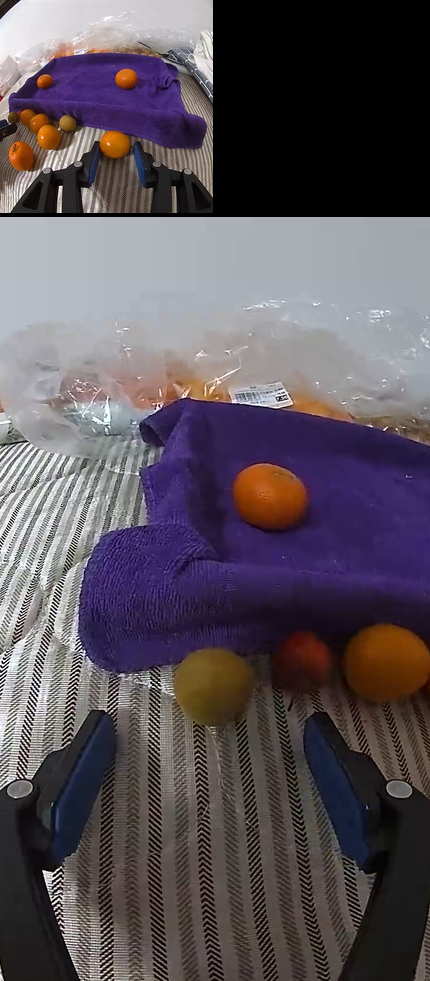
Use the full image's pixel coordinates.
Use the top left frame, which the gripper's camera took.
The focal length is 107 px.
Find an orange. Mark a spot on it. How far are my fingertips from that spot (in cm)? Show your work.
Where the fingertips would meet: pixel (117, 146), depth ≈ 12.9 cm
Orange: pixel (114, 144), depth ≈ 10.3 cm
Ahead = object depth - fingertip depth = 10.3 - 12.9 = -2.6 cm
Right of the fingertips ≈ -0.3 cm
Down from the fingertips ≈ -0.9 cm
Distance = √(ahead² + right² + down²) = √((-2.6)² + (-0.3)² + (-0.9)²) = 2.8 cm
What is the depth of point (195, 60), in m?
0.186
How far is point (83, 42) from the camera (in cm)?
30.6
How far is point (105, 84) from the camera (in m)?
0.204
